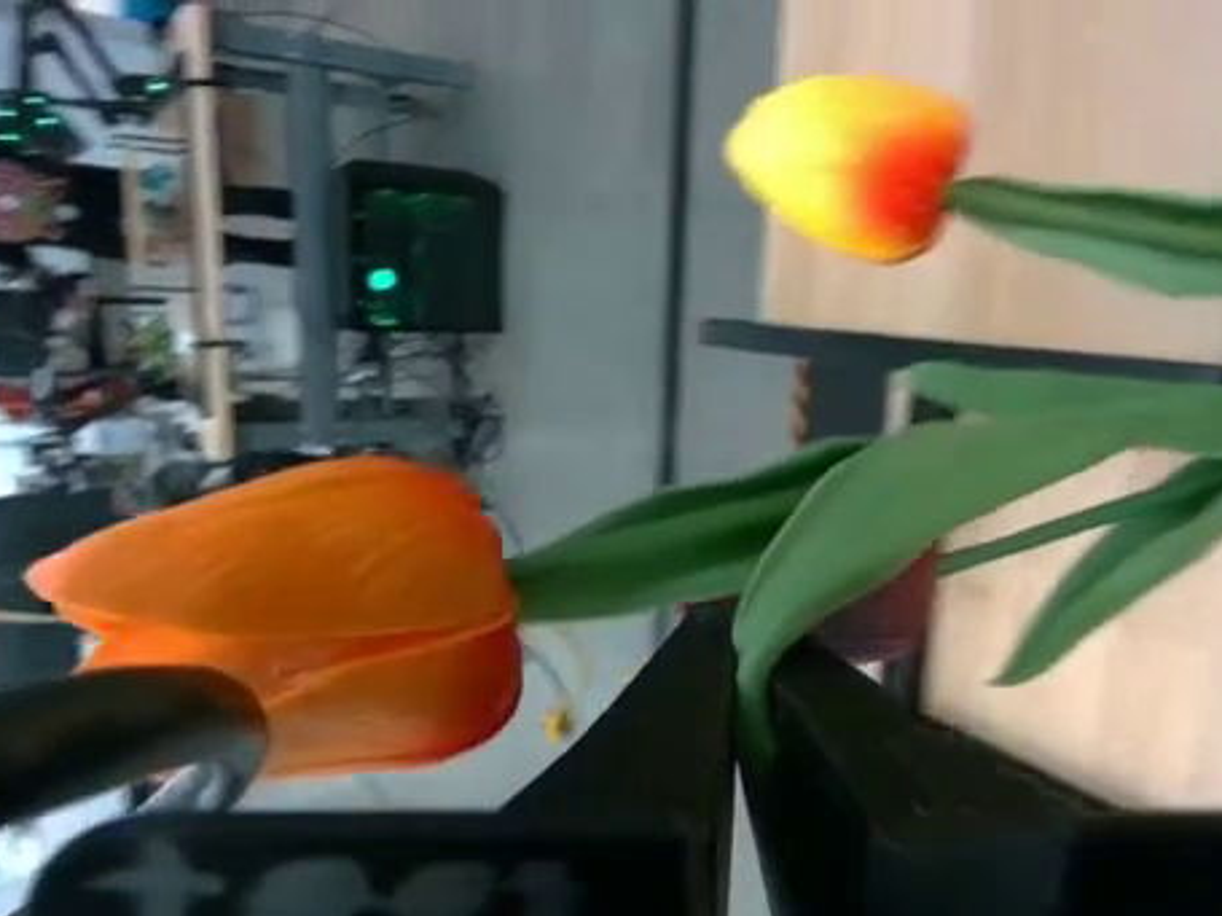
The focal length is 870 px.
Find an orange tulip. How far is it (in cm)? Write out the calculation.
Pixel: (847, 146)
Edges: (740, 123), (944, 190)
Span in the image = √((944 − 740)² + (190 − 123)²) = 215 px
Physical span ≈ 4.3 cm
Distance from the camera = focal length × physical span ÷ span in the image = 870 × 4.3 ÷ 215 = 17.4 cm
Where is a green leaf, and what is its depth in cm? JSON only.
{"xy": [1185, 245], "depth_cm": 15.9}
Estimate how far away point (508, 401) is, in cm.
282.9
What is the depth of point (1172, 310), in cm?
23.2
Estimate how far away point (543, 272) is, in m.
2.56
